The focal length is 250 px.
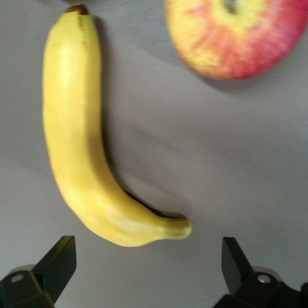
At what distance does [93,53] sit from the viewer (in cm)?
17.3

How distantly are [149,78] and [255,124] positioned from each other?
8.8cm

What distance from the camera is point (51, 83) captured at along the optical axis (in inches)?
6.75

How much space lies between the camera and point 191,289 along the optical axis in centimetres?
24.1

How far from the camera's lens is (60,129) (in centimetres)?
17.8

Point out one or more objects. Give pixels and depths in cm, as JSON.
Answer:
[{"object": "banana", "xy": [76, 141], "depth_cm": 18.1}, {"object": "streaked apple", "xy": [240, 35], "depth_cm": 11.4}]

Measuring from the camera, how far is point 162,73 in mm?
188

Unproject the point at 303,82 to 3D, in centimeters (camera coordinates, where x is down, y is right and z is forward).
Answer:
(-5.1, 10.6, 17.1)

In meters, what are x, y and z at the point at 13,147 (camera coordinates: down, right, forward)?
(-0.006, -0.128, 0.231)

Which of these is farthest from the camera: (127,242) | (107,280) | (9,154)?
(107,280)

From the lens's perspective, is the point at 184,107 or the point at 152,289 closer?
the point at 184,107

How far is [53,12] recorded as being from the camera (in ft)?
0.625

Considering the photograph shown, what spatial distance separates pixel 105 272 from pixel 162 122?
16.7 centimetres

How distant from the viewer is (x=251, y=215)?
0.207 m

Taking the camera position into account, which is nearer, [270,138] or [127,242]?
[270,138]

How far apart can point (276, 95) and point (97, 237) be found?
0.661ft

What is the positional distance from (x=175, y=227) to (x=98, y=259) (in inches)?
3.70

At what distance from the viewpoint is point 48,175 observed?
0.233m
